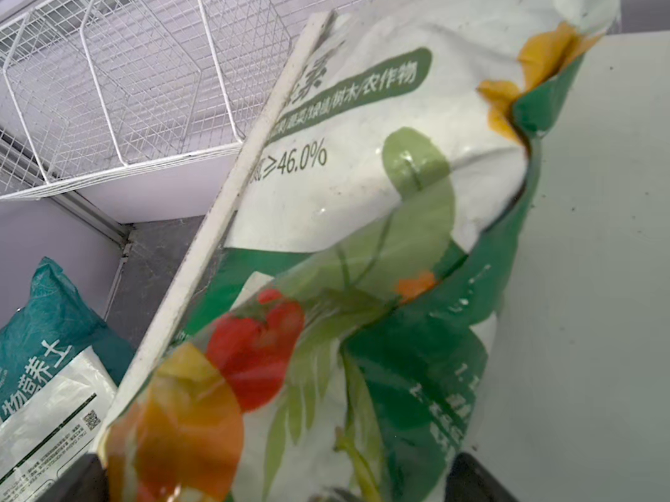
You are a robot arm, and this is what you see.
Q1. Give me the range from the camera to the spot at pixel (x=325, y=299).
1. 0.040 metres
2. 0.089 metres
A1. 2

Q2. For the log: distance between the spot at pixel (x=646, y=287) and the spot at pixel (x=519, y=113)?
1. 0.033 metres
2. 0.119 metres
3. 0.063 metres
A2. 3

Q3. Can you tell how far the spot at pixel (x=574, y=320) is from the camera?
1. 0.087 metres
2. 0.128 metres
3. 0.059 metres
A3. 2

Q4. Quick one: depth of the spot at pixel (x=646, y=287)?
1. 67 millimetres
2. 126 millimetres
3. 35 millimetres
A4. 2

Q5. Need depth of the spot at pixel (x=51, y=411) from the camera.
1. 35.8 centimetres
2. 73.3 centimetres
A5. 1

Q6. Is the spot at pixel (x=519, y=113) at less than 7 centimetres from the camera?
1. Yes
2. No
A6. 2

